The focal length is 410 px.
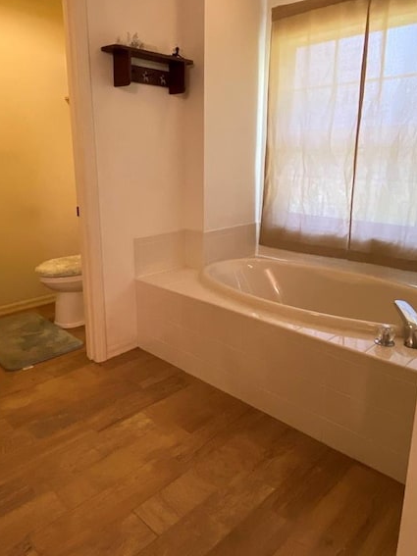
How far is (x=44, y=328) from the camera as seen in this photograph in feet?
9.74

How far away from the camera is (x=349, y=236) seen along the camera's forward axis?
100 inches

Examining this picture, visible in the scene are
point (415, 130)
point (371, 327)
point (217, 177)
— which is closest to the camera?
point (371, 327)

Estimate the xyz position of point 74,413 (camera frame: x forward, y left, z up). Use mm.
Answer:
(2042, 657, -654)

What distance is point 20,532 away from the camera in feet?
4.62

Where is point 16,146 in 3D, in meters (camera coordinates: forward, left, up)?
(3.12, 1.50, 1.03)

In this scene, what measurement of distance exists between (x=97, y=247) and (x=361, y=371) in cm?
151

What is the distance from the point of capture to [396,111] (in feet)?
7.20

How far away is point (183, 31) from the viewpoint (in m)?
2.47

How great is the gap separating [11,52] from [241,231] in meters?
2.18

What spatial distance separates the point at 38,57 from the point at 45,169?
33.7 inches

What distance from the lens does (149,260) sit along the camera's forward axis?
2.66m

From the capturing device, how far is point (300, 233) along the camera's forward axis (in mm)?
2765

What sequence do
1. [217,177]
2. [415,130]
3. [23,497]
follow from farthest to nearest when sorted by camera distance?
[217,177] → [415,130] → [23,497]

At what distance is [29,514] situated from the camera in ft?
4.86

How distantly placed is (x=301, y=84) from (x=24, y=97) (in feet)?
6.86

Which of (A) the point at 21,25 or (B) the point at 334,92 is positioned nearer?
(B) the point at 334,92

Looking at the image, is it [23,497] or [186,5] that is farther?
[186,5]

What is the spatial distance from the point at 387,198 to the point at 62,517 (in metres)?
2.16

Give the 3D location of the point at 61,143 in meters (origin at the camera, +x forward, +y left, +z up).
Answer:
(3.36, 1.23, 1.13)

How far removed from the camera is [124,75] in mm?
2151

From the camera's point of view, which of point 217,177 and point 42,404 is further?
point 217,177

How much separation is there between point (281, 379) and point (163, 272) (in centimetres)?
112
